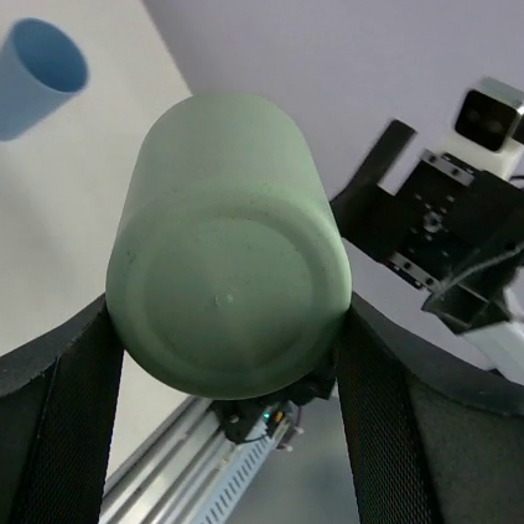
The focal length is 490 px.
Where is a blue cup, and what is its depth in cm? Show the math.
Pixel: (36, 58)
Edges: (2, 140), (61, 33)
Apparent span = √((61 - 2)² + (140 - 33)²) = 122 px
True span ≈ 13.7 cm
Depth = focal length × true span / apparent span = 490 × 13.7 / 122 = 55.0 cm
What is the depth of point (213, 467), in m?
0.612
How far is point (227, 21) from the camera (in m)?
0.876
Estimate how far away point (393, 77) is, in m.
0.775
